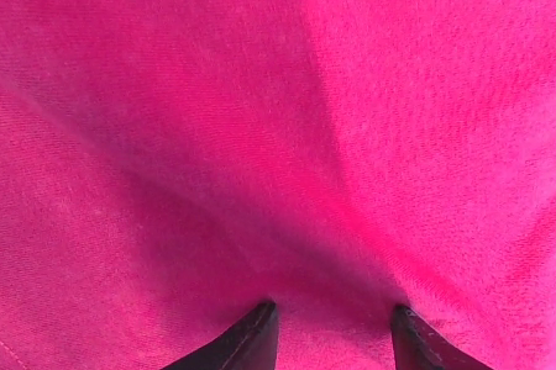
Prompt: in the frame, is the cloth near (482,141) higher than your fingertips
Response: Yep

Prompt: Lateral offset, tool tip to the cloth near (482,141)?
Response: Right: 0.041 metres

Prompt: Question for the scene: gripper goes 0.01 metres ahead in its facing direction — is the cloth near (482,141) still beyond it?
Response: Yep

